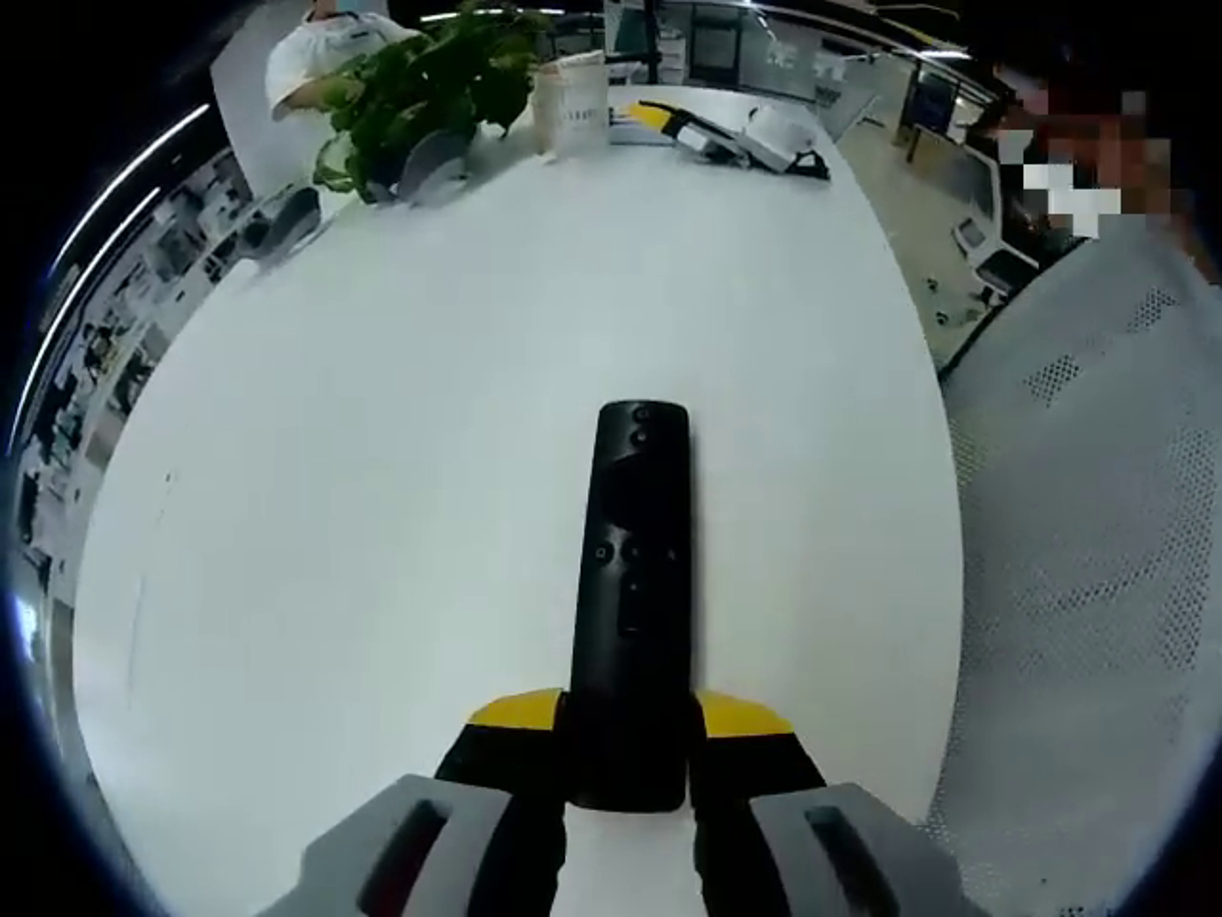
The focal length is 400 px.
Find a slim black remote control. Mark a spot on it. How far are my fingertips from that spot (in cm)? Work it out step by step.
Where the fingertips would meet: at (623, 641), depth ≈ 12.4 cm
Slim black remote control: at (625, 721), depth ≈ 9.9 cm
Ahead = object depth − fingertip depth = 9.9 − 12.4 = -2.5 cm
Right of the fingertips ≈ 0.1 cm
Down from the fingertips ≈ 1.5 cm
Straight-line distance = √(ahead² + right² + down²) = √((-2.5)² + 0.1² + 1.5²) = 2.9 cm
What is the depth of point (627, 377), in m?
0.191
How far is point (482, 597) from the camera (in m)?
0.148
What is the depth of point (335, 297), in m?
0.265
